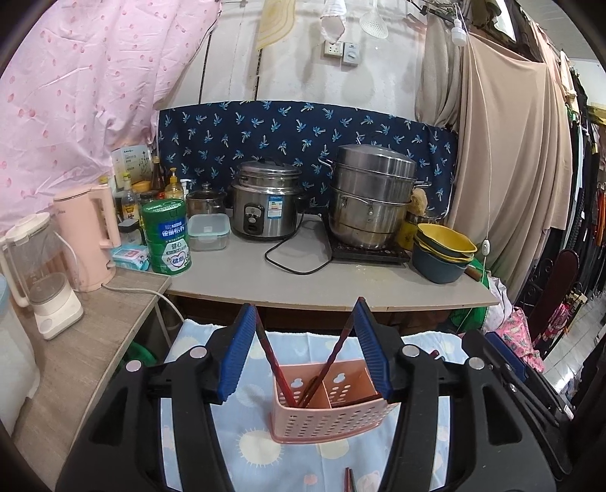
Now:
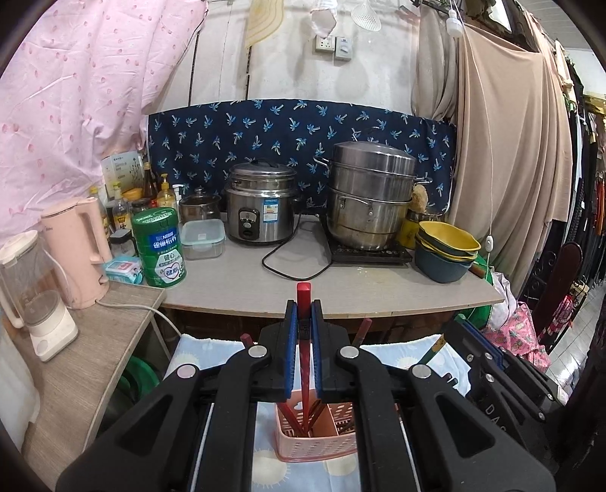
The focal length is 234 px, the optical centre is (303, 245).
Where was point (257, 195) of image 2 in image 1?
[263, 192]
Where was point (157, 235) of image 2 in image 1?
[166, 224]
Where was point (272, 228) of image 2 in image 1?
[276, 223]
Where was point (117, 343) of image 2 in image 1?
[121, 324]
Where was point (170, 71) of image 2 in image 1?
[182, 69]
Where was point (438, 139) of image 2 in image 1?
[440, 145]
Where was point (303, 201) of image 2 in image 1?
[306, 201]
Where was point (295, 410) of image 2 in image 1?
[292, 387]
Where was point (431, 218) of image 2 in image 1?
[430, 221]
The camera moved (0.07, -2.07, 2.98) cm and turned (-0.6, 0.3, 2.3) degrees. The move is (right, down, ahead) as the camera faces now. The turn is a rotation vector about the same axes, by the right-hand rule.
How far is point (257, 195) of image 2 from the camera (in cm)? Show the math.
Same point in image 1: (263, 192)
Lens distortion: small
Corrected for the turn = (263, 192) rotated by (0.6, -0.3, -2.3) degrees = (259, 191)
Parallax in y = 191 - 195 = -4 px, too small to triangulate
Estimated depth ≈ 70.3 cm
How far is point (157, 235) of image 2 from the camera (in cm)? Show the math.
Same point in image 1: (166, 224)
Lens distortion: too large to triangulate
Estimated depth ≈ 47.3 cm
